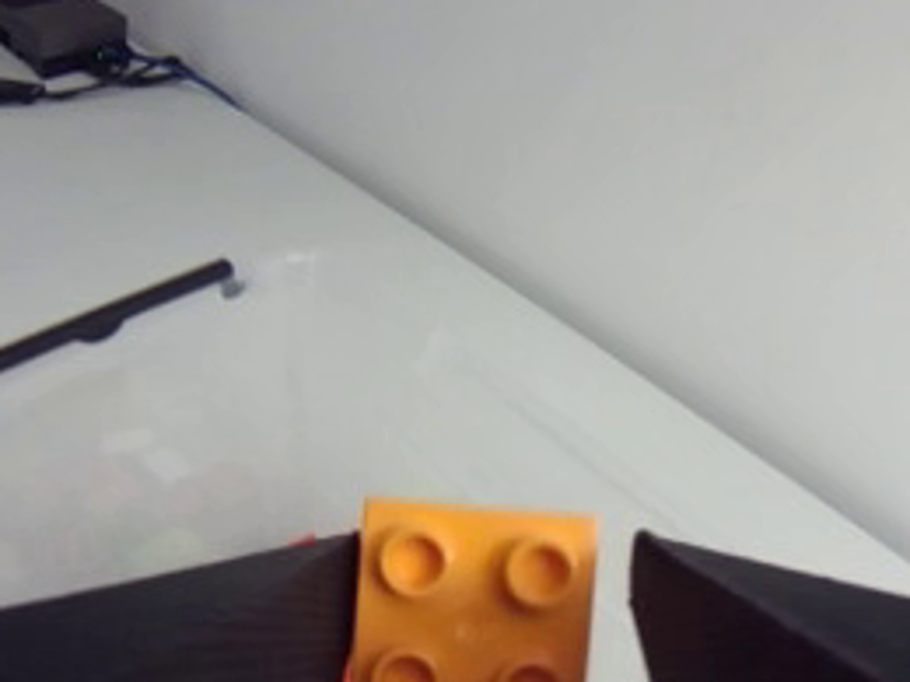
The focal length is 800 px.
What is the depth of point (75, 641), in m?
0.06
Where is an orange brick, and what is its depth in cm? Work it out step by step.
Location: (474, 624)
Edges: (358, 609), (588, 627)
Span in pixels = √((588 − 358)² + (627 − 609)²) = 231 px
Physical span ≈ 3.3 cm
Distance from the camera = focal length × physical span / span in pixels = 800 × 3.3 / 231 = 11.4 cm
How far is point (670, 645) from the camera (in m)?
0.10
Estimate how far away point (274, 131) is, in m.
0.77
